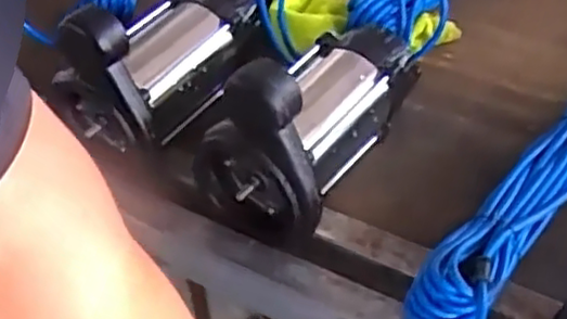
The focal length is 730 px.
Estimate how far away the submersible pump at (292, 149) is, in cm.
65.8
